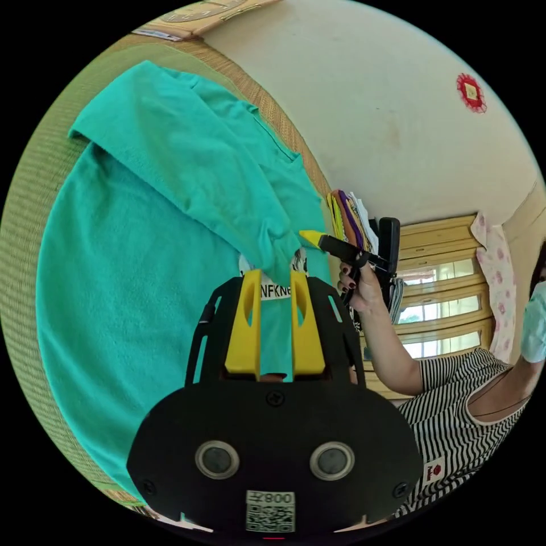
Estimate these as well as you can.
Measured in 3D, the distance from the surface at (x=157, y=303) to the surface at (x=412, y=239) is 85.4 inches.
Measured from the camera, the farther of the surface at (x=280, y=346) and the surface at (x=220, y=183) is the surface at (x=280, y=346).
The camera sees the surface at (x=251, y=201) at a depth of 10.4 inches.
